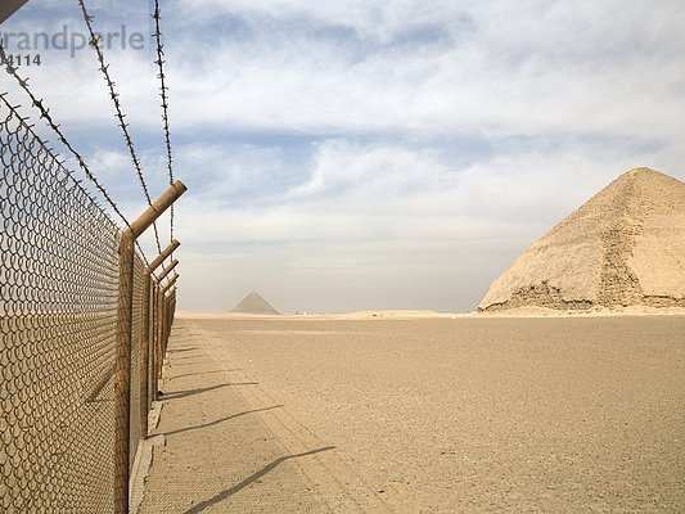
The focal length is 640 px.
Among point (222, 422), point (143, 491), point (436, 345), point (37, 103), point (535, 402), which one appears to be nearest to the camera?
point (37, 103)

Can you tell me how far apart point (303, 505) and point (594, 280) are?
7514 cm

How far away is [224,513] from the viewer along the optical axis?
5107 millimetres

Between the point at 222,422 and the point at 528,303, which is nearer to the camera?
the point at 222,422

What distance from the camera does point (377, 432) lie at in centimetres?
847

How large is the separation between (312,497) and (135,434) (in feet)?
10.1

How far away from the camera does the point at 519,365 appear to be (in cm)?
1712

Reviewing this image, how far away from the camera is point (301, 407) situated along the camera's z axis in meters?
10.5

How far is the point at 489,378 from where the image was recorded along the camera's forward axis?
566 inches

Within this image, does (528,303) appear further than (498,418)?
Yes

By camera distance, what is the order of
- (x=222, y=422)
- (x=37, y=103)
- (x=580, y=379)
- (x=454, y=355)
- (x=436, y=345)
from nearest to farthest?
(x=37, y=103) → (x=222, y=422) → (x=580, y=379) → (x=454, y=355) → (x=436, y=345)

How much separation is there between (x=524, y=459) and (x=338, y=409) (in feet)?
12.7

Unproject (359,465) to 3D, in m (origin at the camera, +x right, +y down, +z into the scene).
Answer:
(0.17, 2.16, 6.68)

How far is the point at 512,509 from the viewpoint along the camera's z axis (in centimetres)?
531

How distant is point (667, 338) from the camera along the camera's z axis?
2579cm

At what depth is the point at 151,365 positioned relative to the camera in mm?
9679

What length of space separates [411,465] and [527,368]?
10605mm

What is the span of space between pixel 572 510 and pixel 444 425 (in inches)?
146

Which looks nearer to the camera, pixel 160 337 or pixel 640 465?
pixel 640 465

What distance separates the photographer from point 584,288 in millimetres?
74649

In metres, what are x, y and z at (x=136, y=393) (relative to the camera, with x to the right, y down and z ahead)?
(-3.97, 2.64, 12.43)

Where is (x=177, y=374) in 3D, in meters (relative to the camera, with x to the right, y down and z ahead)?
(-3.73, 2.67, 14.61)

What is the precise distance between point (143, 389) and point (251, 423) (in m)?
2.13
